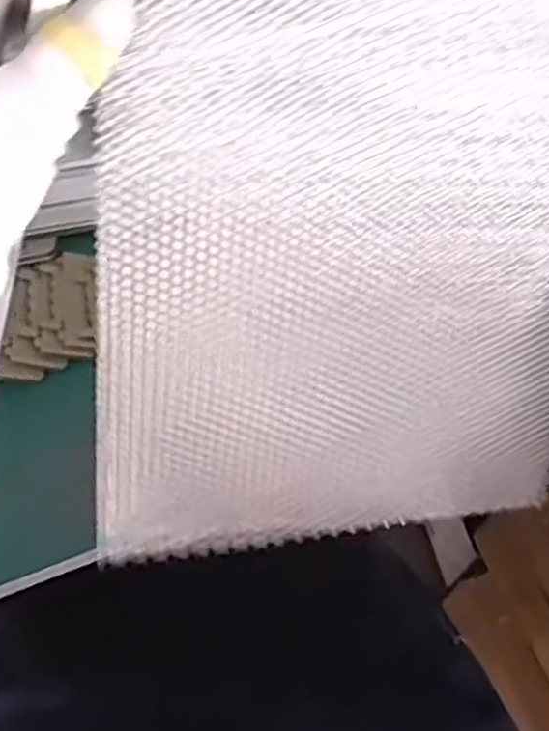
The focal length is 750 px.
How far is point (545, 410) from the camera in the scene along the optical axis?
0.423 metres

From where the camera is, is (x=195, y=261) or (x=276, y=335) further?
(x=276, y=335)

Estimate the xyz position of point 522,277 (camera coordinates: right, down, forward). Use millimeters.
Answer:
(126, -45, 372)

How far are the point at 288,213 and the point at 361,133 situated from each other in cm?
4.5

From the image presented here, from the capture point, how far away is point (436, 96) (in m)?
0.309

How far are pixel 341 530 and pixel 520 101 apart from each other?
23.5 cm

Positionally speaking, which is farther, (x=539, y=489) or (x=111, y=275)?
(x=539, y=489)

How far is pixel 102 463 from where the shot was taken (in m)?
0.356

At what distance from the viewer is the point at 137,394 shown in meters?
0.336

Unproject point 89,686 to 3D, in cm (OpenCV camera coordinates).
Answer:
(-13.2, 22.9, 57.7)

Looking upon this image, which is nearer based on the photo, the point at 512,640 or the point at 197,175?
the point at 197,175

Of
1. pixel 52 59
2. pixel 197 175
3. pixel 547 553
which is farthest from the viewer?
pixel 547 553

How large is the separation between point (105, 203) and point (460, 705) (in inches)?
16.48

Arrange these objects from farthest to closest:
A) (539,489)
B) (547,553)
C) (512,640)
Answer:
(512,640) → (547,553) → (539,489)

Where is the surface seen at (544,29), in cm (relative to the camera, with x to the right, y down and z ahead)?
(11.7, -14.6, 30.9)

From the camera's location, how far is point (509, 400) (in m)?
0.414

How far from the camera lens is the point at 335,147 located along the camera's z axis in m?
0.307

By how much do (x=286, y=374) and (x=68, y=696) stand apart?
14.08 inches

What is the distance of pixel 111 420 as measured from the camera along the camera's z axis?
34.0cm

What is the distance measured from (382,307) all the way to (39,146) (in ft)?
0.592

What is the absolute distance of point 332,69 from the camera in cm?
29.1

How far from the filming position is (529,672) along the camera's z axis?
910mm

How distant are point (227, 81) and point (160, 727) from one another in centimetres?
47.0
